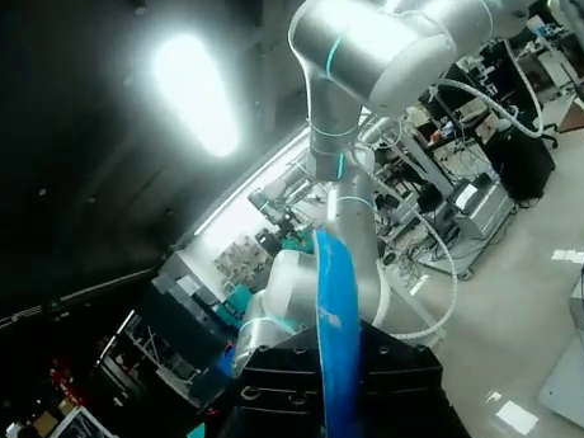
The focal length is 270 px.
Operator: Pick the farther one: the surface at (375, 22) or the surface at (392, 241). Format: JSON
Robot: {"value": "surface at (392, 241)"}
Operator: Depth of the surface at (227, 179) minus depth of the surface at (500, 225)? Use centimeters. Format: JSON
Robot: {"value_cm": 300.7}
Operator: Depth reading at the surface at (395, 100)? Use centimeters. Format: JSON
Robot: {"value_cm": 25.5}
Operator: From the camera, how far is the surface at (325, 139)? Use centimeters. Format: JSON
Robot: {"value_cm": 43.7}
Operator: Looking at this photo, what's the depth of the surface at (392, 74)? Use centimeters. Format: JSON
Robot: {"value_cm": 22.8}
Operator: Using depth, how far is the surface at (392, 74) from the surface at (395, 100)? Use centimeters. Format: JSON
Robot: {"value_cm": 3.5}
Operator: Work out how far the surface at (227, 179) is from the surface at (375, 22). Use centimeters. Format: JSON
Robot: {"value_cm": 437.1}
